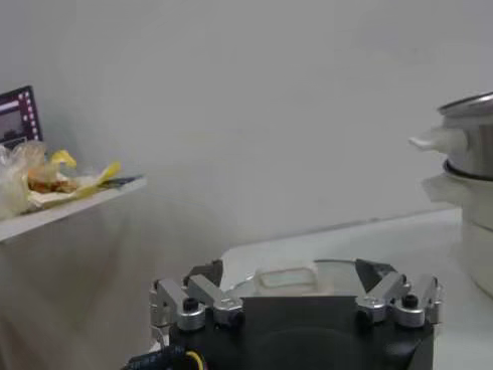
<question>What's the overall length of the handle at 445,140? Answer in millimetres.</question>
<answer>54 mm</answer>
